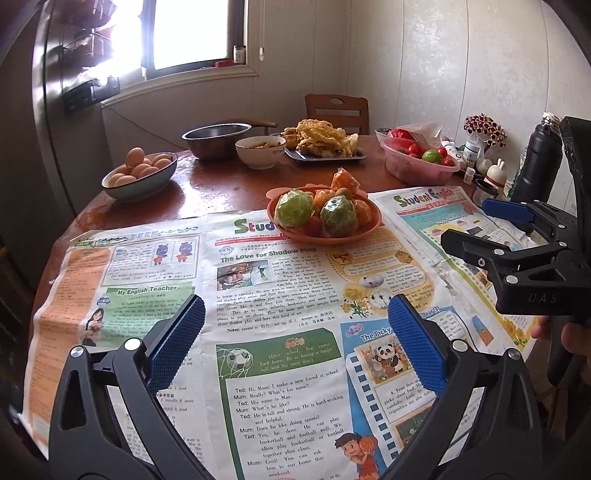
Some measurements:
Where along the depth axis is pixel [424, 93], counting from the camera? Tell me briefly.
Pixel [424, 93] appears at a camera distance of 32.4in.

distance from pixel [124, 110] to pixel [338, 427]? Tell me briefly.
The straight-line distance between pixel [124, 110] and pixel [338, 427] is 56.1in.

Please estimate how far pixel [227, 174] lies from pixel [264, 45]. Tell me briefly.
Pixel [227, 174] and pixel [264, 45] sit about 41.8in from each other.

What's the distance from my viewpoint to pixel [227, 174]? Tell me briefly.
From the viewpoint of this photo, pixel [227, 174] is 18.4in away.

How far is pixel [264, 45] from where the picture was taken? Tell me briefly.
In this image, the depth of pixel [264, 45] is roughly 37.2in.

Estimate the camera's range to pixel [376, 132]. Tell me briefly.
The picture puts pixel [376, 132] at a depth of 26.3in.

